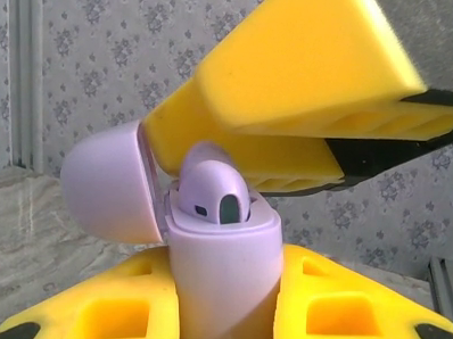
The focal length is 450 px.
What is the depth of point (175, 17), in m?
0.714
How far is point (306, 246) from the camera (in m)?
0.731
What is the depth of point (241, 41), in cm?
8.7
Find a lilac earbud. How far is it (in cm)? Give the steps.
Pixel: (214, 191)
Opposite edges: (180, 183), (245, 183)
Size in pixels = 245 − 180 = 65 px
True size ≈ 1.1 cm
Distance from the camera = focal length × true size ÷ size in pixels = 450 × 1.1 ÷ 65 = 7.6 cm
